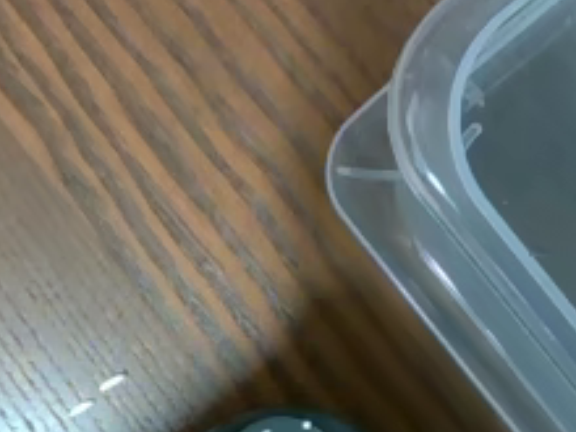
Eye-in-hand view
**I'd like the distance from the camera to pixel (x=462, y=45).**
9 inches

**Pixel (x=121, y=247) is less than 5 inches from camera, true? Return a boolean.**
false

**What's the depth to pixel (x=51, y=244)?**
9 inches

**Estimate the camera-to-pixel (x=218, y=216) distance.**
9 inches

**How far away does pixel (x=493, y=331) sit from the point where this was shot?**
9 inches

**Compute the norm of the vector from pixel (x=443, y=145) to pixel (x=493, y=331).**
2 inches

